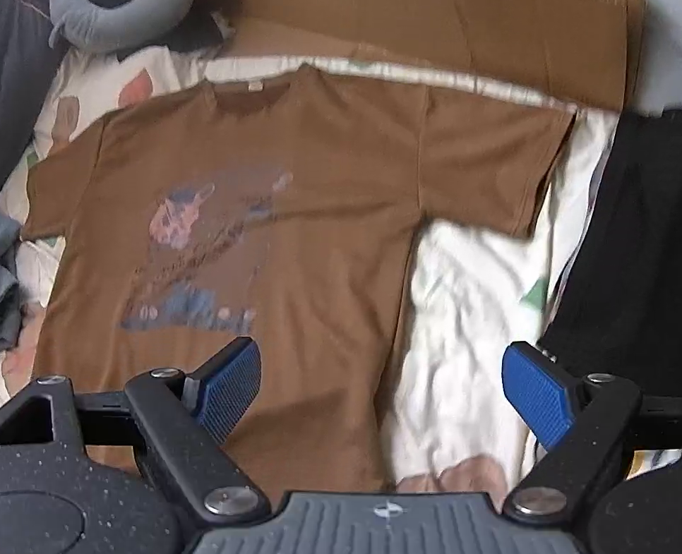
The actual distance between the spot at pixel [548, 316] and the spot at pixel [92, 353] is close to 603 mm.
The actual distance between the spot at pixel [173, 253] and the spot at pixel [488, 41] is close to 524 mm.
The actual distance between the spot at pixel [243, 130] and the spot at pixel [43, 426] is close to 760 mm.
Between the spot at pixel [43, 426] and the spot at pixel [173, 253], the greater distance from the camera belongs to the spot at pixel [173, 253].
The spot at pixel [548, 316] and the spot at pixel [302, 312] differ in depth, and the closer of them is the spot at pixel [548, 316].
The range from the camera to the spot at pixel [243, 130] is 792 mm.
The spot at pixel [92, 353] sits 691 mm from the camera.
